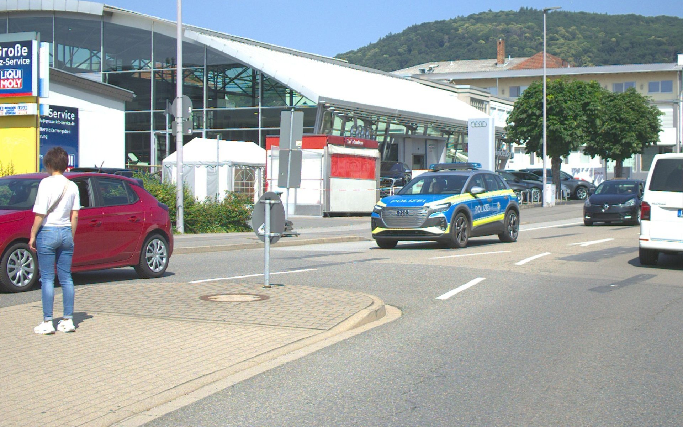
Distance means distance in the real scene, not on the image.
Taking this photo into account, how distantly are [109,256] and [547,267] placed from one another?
25.5 feet

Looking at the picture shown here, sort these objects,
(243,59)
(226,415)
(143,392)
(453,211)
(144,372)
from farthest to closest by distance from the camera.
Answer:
(243,59)
(453,211)
(144,372)
(143,392)
(226,415)

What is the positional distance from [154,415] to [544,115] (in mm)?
54246

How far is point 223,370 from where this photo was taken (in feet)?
30.5

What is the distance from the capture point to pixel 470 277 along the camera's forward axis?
17487mm

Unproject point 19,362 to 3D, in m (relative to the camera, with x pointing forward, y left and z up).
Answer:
(9.58, 2.51, -1.19)

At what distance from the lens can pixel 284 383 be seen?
8929 mm

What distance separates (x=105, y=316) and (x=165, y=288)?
5.72 ft

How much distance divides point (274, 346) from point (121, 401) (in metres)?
2.61

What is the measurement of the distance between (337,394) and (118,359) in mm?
2093

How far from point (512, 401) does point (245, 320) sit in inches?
161

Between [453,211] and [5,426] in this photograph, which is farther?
[453,211]

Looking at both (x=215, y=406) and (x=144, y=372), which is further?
(x=144, y=372)

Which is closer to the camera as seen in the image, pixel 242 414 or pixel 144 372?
pixel 242 414

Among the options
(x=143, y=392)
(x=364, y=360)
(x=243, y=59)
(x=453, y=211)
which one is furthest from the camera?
(x=243, y=59)

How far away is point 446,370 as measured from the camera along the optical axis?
9.61 metres

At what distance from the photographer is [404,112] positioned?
2389 inches

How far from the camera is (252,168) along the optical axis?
1764 inches

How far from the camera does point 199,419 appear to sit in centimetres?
773

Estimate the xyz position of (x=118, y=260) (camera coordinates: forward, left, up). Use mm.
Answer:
(15614, 2829, -648)

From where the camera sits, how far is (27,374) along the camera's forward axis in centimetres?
899

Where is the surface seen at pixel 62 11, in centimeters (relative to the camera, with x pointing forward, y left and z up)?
(6170, 1404, 996)

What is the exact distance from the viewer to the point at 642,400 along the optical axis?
341 inches
